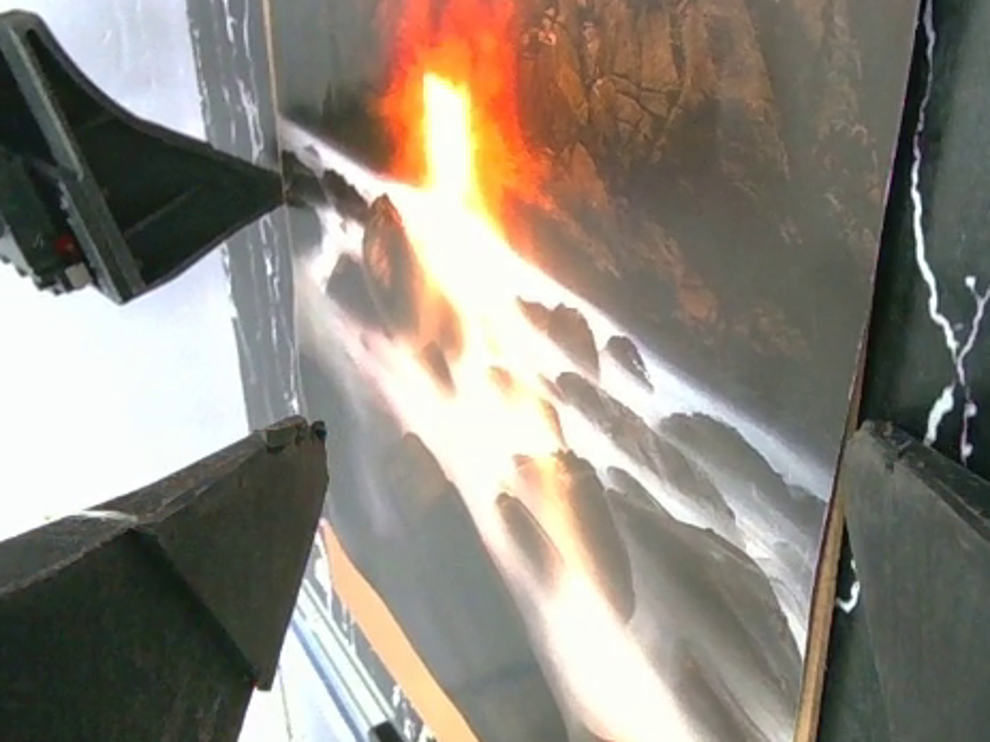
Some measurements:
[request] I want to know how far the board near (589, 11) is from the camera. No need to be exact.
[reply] 0.19 m
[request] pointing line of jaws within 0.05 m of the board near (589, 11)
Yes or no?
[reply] Yes
